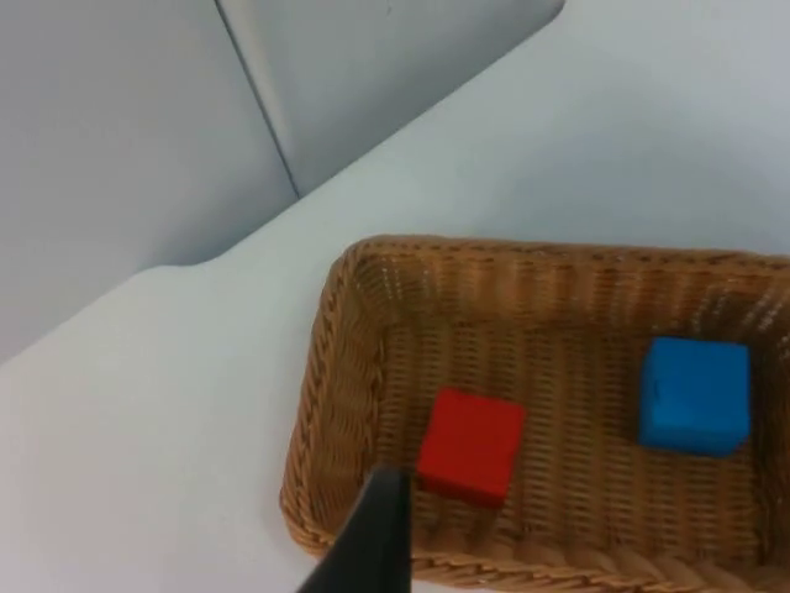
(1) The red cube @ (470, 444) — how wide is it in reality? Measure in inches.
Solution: Approximately 1.9 in.
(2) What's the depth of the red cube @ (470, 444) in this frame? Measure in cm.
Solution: Somewhere near 40.8 cm.
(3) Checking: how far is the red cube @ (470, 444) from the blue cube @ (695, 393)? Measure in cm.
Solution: About 12.2 cm apart.
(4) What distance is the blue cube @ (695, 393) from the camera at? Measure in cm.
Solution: The depth is 40.5 cm.
